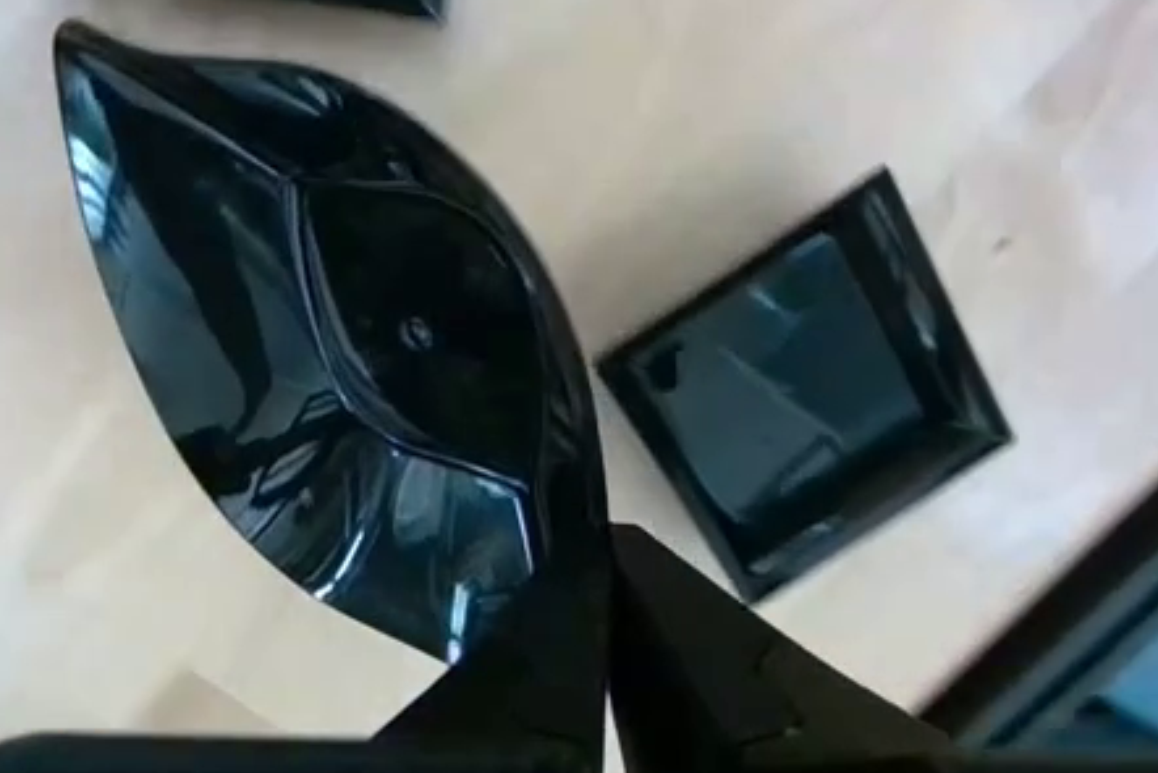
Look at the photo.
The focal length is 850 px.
Operator: Jaw opening for the square plate at (800, 381)? Round it.
Robot: About 0.06 m across.
Operator: Which is closer to where the photo was taken from, the square plate at (800, 381) or the wavy plate at (347, 349)?
Robot: Looks like the wavy plate.
Operator: What distance separates the wavy plate at (347, 349) from the square plate at (800, 381)? Round it.
Robot: About 0.10 m.
